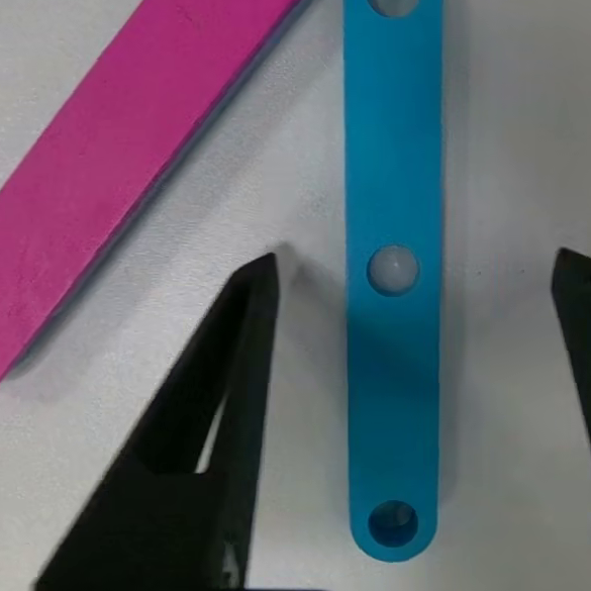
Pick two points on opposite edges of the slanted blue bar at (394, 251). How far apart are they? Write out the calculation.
Physical size ≈ 1.8 cm
Opposite edges: (346, 251), (442, 251)
Apparent size = 442 - 346 = 96 px
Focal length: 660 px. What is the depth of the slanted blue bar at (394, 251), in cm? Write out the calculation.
Depth = focal length * physical size / apparent size = 660 * 1.8 / 96 = 12.4 cm
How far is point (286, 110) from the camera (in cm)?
12.7
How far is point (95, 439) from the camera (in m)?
0.136
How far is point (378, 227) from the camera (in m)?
0.123
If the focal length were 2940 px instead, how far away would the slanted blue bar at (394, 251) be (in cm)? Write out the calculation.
Depth = focal length * physical size / apparent size = 2940 * 1.8 / 96 = 55.1 cm
